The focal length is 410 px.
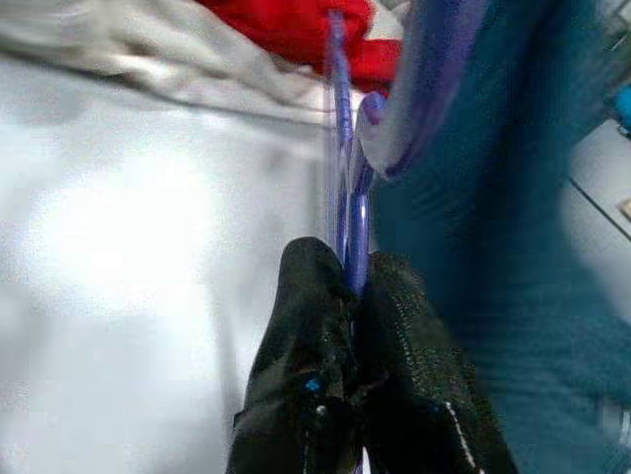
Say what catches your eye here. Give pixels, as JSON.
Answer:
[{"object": "dark blue garment", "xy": [495, 198]}, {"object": "thin purple hanger", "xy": [338, 147]}]

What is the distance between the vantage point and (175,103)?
11.50 inches

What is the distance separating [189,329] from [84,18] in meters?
0.20

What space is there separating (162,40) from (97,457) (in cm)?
25.2

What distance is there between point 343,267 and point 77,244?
0.565ft

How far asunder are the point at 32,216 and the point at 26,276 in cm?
3.4

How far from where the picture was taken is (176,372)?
18.8 cm

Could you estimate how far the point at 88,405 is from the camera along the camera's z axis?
0.16 meters

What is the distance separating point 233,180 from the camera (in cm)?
27.7

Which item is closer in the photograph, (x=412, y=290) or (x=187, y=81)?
(x=412, y=290)

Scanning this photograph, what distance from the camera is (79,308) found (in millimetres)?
185

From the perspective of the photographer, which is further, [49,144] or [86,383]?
[49,144]

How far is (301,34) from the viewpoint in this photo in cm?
32.3

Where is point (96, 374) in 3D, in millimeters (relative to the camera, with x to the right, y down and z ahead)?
(-94, 59, 172)

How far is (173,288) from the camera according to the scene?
0.694ft

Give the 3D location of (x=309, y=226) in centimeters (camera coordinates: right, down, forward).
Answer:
(-0.5, -0.8, 28.6)

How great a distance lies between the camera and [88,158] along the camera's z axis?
233mm

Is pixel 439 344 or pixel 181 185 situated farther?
pixel 181 185
